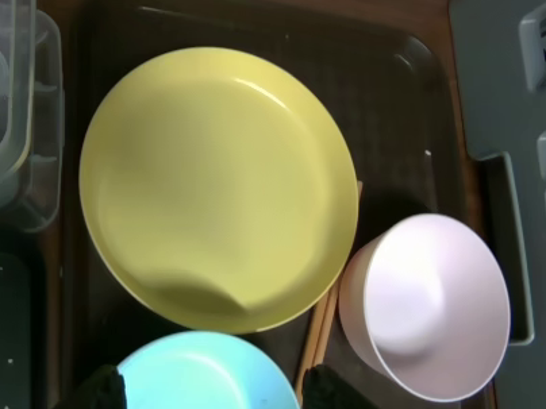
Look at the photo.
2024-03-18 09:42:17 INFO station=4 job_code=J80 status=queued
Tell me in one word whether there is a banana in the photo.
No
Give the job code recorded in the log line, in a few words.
The job code is J80.
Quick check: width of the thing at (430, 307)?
118 millimetres
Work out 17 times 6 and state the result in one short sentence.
17 times 6 is 102.
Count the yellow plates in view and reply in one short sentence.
There is one yellow plate.
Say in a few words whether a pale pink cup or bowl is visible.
Yes, on the right.
